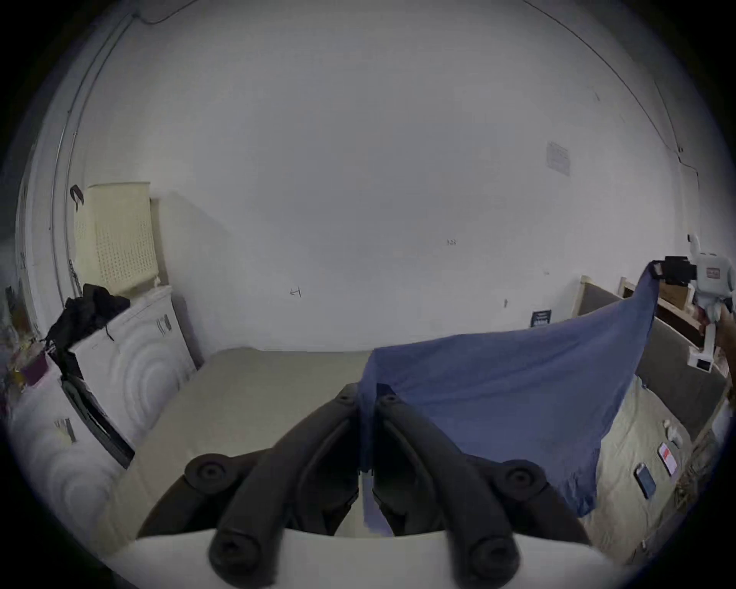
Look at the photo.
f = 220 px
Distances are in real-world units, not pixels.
The straight-line distance between pixel column 259, row 325 and pixel column 448, row 151 is 110.9 cm.
In camera coordinates, pixel column 425, row 148 has a depth of 69.9 cm.
From the look of it, pixel column 488, row 124 is 65.0 cm from the camera.
Out of pixel column 448, row 151 and pixel column 259, row 325, the one further from the camera is pixel column 259, row 325.
For pixel column 249, row 135 versus pixel column 196, row 262, closer to the camera is pixel column 249, row 135.
Looking through the camera, pixel column 266, row 145 is about 66.4 cm away.
Pixel column 196, row 262 lies at a distance from pixel column 266, row 145 of about 61.6 cm.
